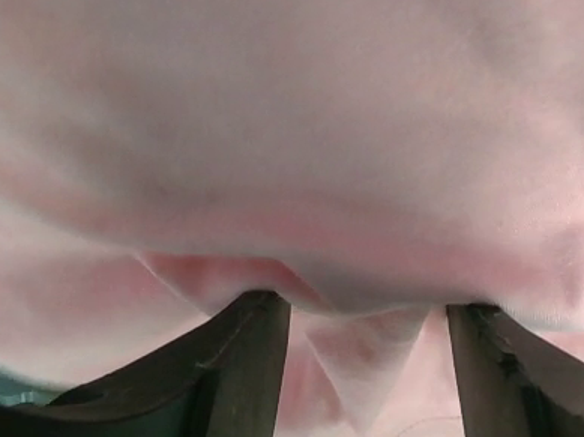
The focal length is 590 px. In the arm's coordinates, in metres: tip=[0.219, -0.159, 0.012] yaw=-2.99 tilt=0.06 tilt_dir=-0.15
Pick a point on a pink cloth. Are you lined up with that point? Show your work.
Pink cloth: pixel (521, 147)
Going straight down, the gripper lands at: (368, 293)
Offset right in the image ≈ 0.028 m
Offset up in the image ≈ 0.052 m
Image right, in the arm's axes = (cos(yaw), sin(yaw)) = (cos(-2.99), sin(-2.99)) = (-0.989, -0.151)
Image up, in the arm's axes = (-sin(yaw), cos(yaw)) = (0.151, -0.989)
Move = offset right · image right + offset up · image up = 0.028 · (-0.989, -0.151) + 0.052 · (0.151, -0.989) = (-0.020, -0.056) m
New position = tip + move = (0.219, -0.159) + (-0.020, -0.056) = (0.199, -0.215) m
Distance to move = √((-0.020)² + (-0.056)²) = 0.059 m
Lined up (within 0.02 m)? 0.059 ≥ 0.02, so no
